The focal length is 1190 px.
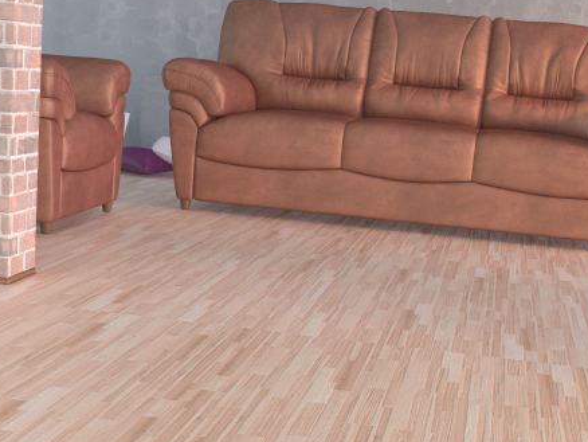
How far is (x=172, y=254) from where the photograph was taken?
413 cm

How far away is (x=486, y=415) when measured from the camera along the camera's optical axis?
246cm

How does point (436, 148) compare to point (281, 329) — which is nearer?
point (281, 329)

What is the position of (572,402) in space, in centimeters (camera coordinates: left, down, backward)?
(-62, 40, -262)

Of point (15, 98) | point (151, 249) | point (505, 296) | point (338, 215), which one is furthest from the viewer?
point (338, 215)

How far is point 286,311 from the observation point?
11.0 feet

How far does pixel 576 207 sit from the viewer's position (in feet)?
16.3

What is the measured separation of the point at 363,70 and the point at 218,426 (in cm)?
371

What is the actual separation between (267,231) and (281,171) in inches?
16.9

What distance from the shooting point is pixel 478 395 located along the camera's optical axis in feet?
8.58

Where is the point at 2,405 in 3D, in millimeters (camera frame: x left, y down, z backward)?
(562, 354, -2282)

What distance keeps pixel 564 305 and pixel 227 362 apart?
144 cm

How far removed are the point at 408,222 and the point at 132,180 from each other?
5.84 feet

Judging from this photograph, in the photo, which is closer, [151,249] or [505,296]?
[505,296]

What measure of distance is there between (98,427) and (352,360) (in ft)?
2.70

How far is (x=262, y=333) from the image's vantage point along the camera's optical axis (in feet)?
9.99

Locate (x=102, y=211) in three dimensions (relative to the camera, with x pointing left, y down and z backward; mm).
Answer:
(802, -36, -5041)

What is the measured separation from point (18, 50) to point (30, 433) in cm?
151

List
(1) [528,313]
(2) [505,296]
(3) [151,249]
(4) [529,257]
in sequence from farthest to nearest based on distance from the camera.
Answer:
(4) [529,257] → (3) [151,249] → (2) [505,296] → (1) [528,313]

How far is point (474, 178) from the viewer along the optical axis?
198 inches

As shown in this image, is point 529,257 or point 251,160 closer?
point 529,257

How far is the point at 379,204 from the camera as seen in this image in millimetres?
5120

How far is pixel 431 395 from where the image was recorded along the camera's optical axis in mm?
2583
